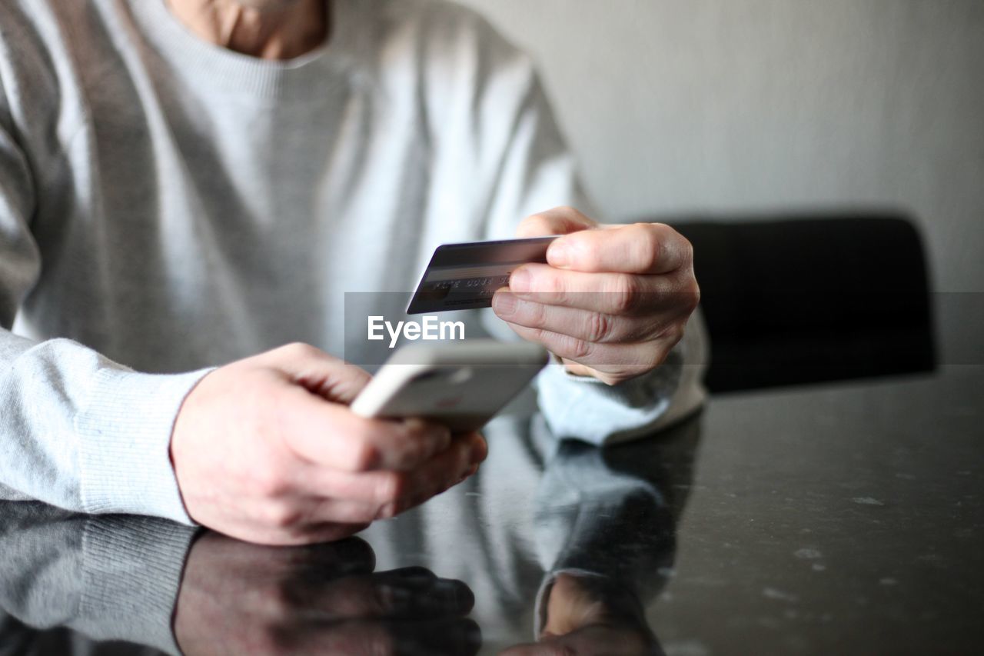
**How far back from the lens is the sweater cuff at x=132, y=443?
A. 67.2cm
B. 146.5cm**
A.

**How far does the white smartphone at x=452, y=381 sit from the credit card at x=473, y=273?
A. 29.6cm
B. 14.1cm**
B.

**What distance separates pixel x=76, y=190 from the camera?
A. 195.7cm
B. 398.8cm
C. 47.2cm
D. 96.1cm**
D.

